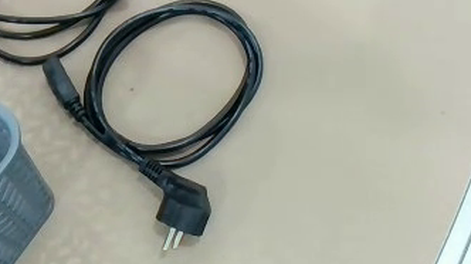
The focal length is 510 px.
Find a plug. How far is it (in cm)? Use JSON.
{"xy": [185, 209], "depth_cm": 35.5}
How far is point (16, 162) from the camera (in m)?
0.29
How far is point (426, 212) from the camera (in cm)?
38.1
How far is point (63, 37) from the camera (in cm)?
45.2
